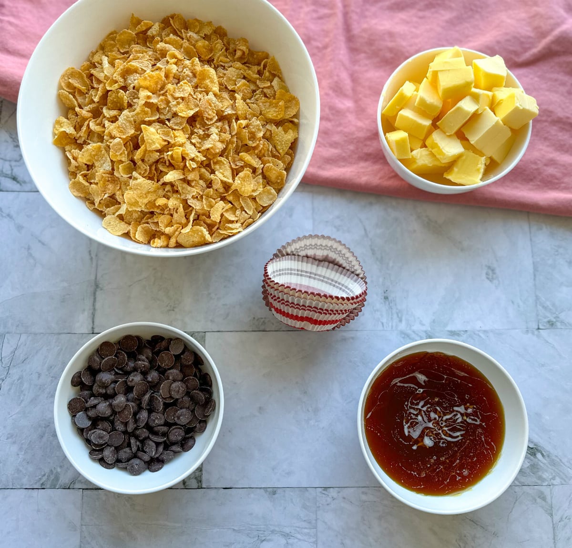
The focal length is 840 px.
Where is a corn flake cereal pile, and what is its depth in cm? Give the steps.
Location: (177, 132)
Opposite edges: (62, 101), (293, 154)
Size in the image = √((293 - 62)² + (154 - 101)²) = 237 px
Actual size ≈ 15.1 cm
Depth = focal length · actual size / size in the image = 840 · 15.1 / 237 = 53.5 cm
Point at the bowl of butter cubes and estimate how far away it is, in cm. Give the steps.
Location: (454, 120)
Opposite edges: (377, 127), (537, 113)
Size in the image = √((537 - 377)² + (127 - 113)²) = 161 px
Actual size ≈ 11.0 cm
Depth = focal length · actual size / size in the image = 840 · 11.0 / 161 = 57.4 cm
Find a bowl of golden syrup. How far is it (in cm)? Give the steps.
Location: (443, 426)
Opposite edges: (395, 351), (491, 500)
Size in the image = √((491 - 395)² + (500 - 351)²) = 177 px
Actual size ≈ 11.9 cm
Depth = focal length · actual size / size in the image = 840 · 11.9 / 177 = 56.5 cm
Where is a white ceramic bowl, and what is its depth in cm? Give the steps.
Location: (508, 447)
Opposite edges: (455, 340), (462, 512)
Size in the image = √((462 - 455)² + (512 - 340)²) = 172 px
Actual size ≈ 11.3 cm
Depth = focal length · actual size / size in the image = 840 · 11.3 / 172 = 55.2 cm
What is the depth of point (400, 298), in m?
0.604
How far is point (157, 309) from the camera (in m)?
0.597
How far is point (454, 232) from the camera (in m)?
0.612
